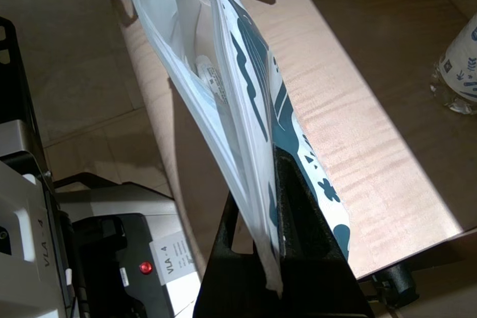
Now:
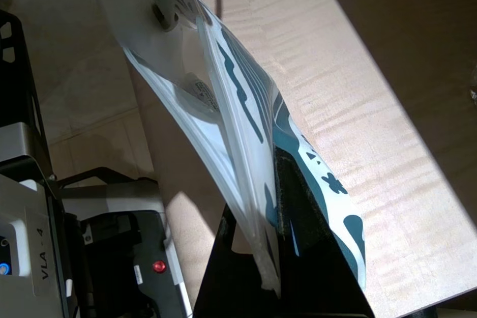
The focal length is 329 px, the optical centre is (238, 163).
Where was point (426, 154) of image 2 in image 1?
[397, 136]
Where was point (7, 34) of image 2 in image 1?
[1, 37]
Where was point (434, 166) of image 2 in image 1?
[404, 146]
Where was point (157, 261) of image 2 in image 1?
[143, 262]
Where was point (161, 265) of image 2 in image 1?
[147, 266]
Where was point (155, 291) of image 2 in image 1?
[142, 293]
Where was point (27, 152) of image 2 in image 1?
[25, 148]
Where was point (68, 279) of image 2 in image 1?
[68, 269]
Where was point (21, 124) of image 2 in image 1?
[18, 122]
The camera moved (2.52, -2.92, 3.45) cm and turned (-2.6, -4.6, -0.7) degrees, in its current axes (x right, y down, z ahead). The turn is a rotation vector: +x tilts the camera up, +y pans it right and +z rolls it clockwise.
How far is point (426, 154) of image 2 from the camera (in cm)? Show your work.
Match in image 1: (397, 136)
Lens distortion: small
With the camera's turn undone = (397, 136) rotated by (2.6, 4.6, 0.7) degrees = (432, 122)
Disparity in y = 122 - 154 = -32 px
Pixels from centre = 122 - 163 = -41 px
Depth = (focal length * move down - pixels from centre * move ahead) / disparity = (329 * (-2.92) - (-41) * 3.45) / (-32) = (-960.68 - (-141.45)) / (-32) = -819.23 / (-32) = 25.6 cm
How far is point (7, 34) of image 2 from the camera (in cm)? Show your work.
Match in image 1: (1, 37)
Lens distortion: small
With the camera's turn undone = (1, 37) rotated by (2.6, 4.6, 0.7) degrees = (37, 24)
Disparity in x = 37 - 7 = 30 px
Pixels from centre = 37 - 238 = -201 px
Depth = (focal length * move right - pixels from centre * move ahead) / disparity = (329 * 2.52 - (-201) * 3.45) / 30 = (829.08 - (-693.45)) / 30 = 1522.53 / 30 = 50.8 cm
